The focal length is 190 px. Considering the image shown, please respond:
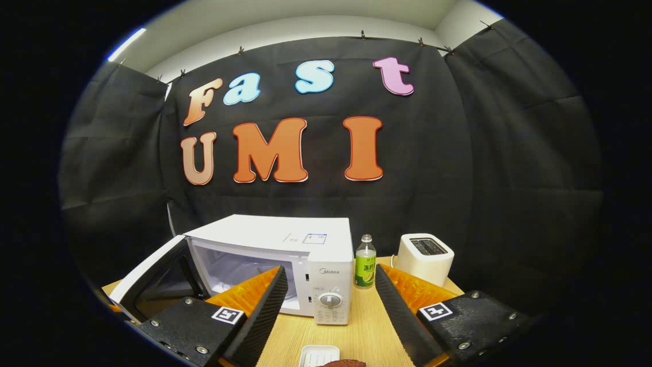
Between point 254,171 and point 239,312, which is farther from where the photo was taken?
point 254,171

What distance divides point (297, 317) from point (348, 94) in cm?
91.3

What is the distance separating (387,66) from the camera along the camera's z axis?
2.272ft

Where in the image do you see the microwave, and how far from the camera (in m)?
(280, 257), 0.321 m

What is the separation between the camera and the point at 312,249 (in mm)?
310

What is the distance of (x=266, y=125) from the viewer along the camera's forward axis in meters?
0.746

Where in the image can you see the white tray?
[316,359]

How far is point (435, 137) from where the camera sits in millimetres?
686

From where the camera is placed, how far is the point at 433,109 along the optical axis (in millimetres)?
683

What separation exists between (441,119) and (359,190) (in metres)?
0.537

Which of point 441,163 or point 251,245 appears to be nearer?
point 251,245

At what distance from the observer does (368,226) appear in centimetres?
72.3

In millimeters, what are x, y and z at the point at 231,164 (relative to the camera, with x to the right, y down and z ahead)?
(-439, -99, 768)

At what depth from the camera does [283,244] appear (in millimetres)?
337

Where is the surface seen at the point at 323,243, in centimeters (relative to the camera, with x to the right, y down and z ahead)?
(-0.6, 13.3, 34.1)

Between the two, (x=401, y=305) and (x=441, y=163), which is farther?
(x=441, y=163)

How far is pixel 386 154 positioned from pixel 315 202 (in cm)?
36.5

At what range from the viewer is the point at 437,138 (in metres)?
0.685

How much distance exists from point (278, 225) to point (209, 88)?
3.186 feet
